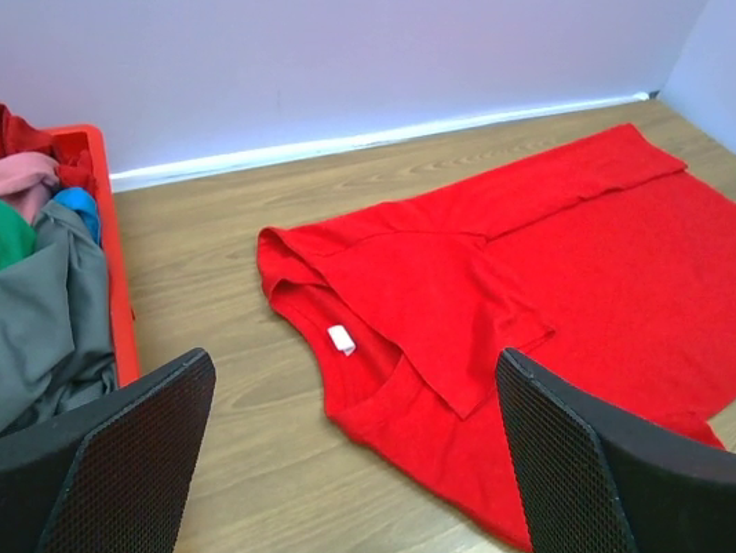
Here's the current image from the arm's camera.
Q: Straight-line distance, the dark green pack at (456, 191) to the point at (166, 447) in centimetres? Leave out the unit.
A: not in frame
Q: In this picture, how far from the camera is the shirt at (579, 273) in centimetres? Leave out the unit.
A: 58.3
